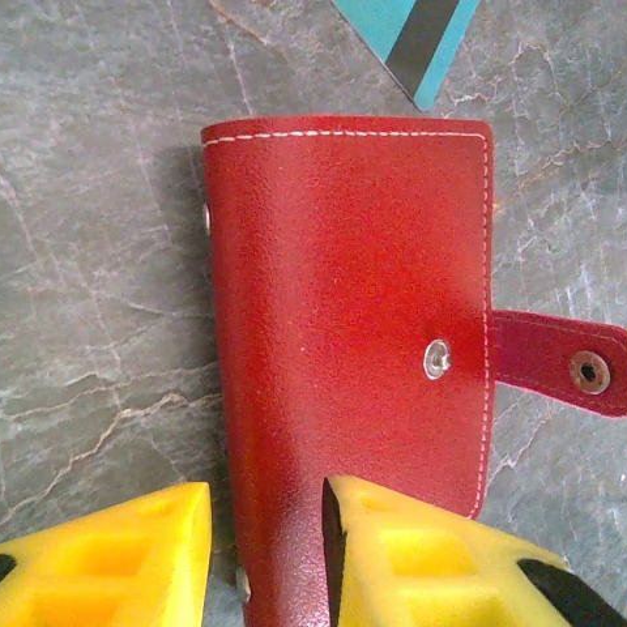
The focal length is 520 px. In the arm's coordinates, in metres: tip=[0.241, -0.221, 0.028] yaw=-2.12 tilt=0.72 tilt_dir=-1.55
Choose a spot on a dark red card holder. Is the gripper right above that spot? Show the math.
Dark red card holder: at (366, 349)
Where the gripper would land: (251, 495)
Gap right in the image ≈ 0.026 m
Gap up in the image ≈ 0.026 m
Image right, in the arm's axes = (cos(yaw), sin(yaw)) = (cos(-2.12), sin(-2.12)) = (-0.522, -0.853)
Image up, in the arm's axes = (-sin(yaw), cos(yaw)) = (0.853, -0.522)
Move = gap right * image right + gap up * image up = 0.026 * (-0.522, -0.853) + 0.026 * (0.853, -0.522) = (0.009, -0.036) m
Goal = tip + move = (0.241, -0.221) + (0.009, -0.036) = (0.250, -0.257) m
Length of the move = sqrt(0.009^2 + (-0.036)^2) = 0.037 m
Lined up (within 0.02 m)? 0.037 >= 0.02, so no
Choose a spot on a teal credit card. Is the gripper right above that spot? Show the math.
Teal credit card: at (416, 35)
Where the gripper would land: (251, 495)
Gap right in the image ≈ 0.059 m
Gap up in the image ≈ 0.102 m
Image right, in the arm's axes = (cos(yaw), sin(yaw)) = (cos(-2.12), sin(-2.12)) = (-0.522, -0.853)
Image up, in the arm's axes = (-sin(yaw), cos(yaw)) = (0.853, -0.522)
Move = gap right * image right + gap up * image up = 0.059 * (-0.522, -0.853) + 0.102 * (0.853, -0.522) = (0.056, -0.104) m
Goal = tip + move = (0.241, -0.221) + (0.056, -0.104) = (0.297, -0.325) m
Length of the move = sqrt(0.056^2 + (-0.104)^2) = 0.118 m
Lined up (within 0.02 m)? 0.118 >= 0.02, so no
